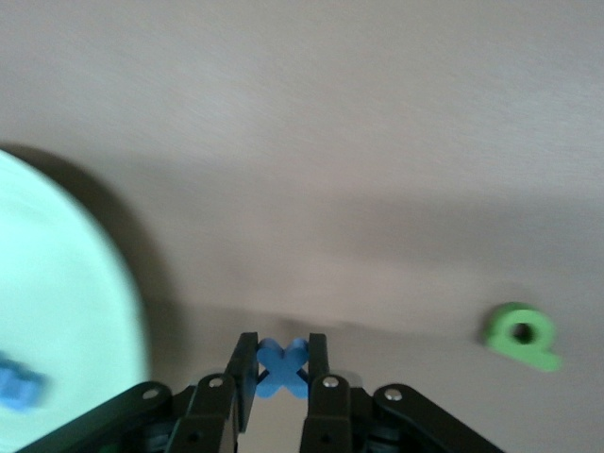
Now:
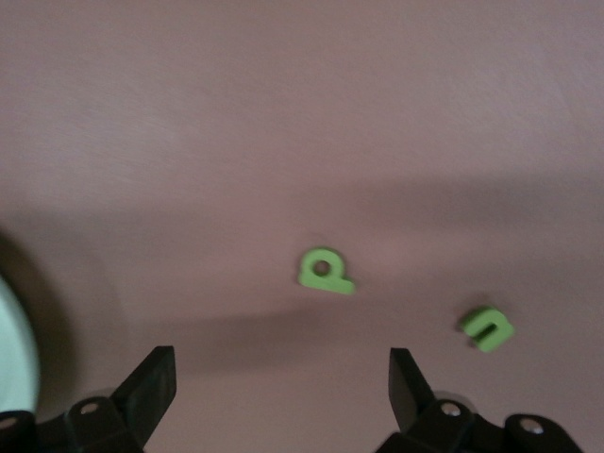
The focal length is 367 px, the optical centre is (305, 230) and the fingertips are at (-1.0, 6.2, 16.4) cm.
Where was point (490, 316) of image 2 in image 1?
out of view
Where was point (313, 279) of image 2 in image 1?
[505, 345]
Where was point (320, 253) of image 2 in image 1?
[526, 315]
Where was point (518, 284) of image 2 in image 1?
out of view
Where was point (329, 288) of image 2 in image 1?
[522, 358]
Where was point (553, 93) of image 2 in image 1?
out of view
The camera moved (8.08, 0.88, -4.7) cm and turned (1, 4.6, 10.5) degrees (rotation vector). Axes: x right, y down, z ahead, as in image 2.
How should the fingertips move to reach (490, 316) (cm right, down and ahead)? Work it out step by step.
Match in image 1: out of view, so can't triangulate
Depth by eye ≈ 21.9 cm
Right of the camera ≈ 11.2 cm
Down from the camera ≈ 5.2 cm
From the fingertips = (right, down, depth) - fingertips = (11.2, 5.2, 21.9) - (-1.0, 6.2, 16.4) = (12.2, -1.0, 5.5) cm
Between the fingers? no
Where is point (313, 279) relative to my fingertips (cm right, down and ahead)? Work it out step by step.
Match in image 1: (505, 345)
Lens distortion: small
Corrected for the turn = (505, 345) rotated by (-1, -4.6, -10.5) degrees = (486, 313)
Parallax in x = 486 - 313 = 173 px
Pixels from centre = 486 - 305 = 181 px
Depth = (focal length · move right - pixels from centre · move ahead) / parallax = (367 · 8.08 - 181 · (-4.7)) / 173 = (2965.36 - (-850.7)) / 173 = 3816.06 / 173 = 22.1 cm
Right of the camera = (x - centre x) · depth / focal length = (313 - 305) · 22.1 / 367 = 0.5 cm
Down from the camera = (y - centre y) · depth / focal length = (279 - 230) · 22.1 / 367 = 3.0 cm
From the fingertips = (right, down, depth) - fingertips = (0.5, 3.0, 22.1) - (-1.0, 6.2, 16.4) = (1.5, -3.2, 5.7) cm
Between the fingers? no
